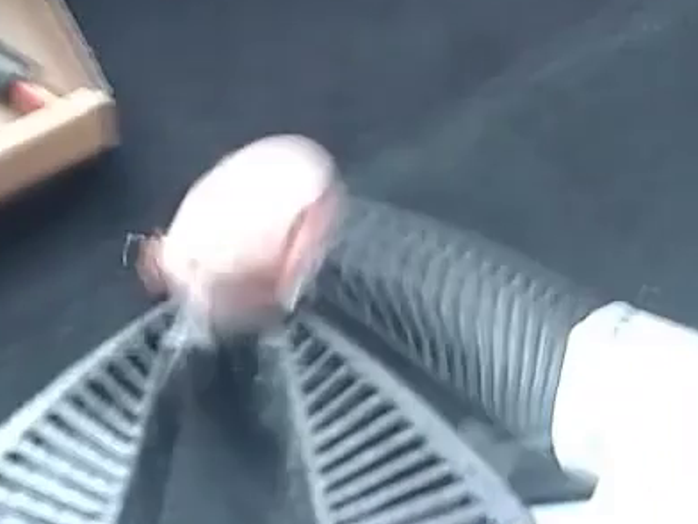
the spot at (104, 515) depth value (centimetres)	8.9
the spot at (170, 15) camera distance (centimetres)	28.6
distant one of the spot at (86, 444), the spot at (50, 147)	spot at (50, 147)
